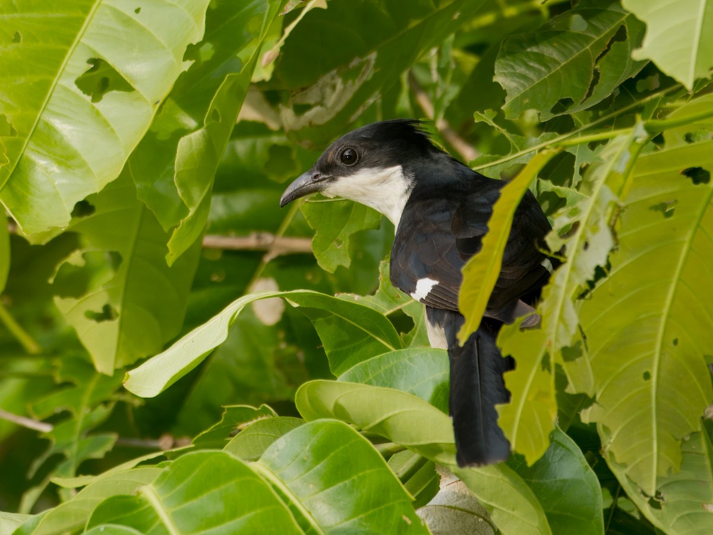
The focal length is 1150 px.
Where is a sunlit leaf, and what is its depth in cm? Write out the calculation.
Position in the image: (323, 316)
Endpoints: (126, 375), (387, 320)
Size in pixels = √((387 − 126)² + (375 − 320)²) = 267 px
True size ≈ 16.3 cm
Distance = focal length × true size ÷ size in pixels = 1150 × 16.3 ÷ 267 = 70.2 cm
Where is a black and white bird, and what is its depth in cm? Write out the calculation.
Position in the image: (439, 256)
Endpoints: (380, 122), (508, 453)
Size in pixels = √((508 − 380)² + (453 − 122)²) = 355 px
True size ≈ 25.1 cm
Distance = focal length × true size ÷ size in pixels = 1150 × 25.1 ÷ 355 = 81.3 cm
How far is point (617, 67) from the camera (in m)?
0.754
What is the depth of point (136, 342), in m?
0.966
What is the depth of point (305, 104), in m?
0.896
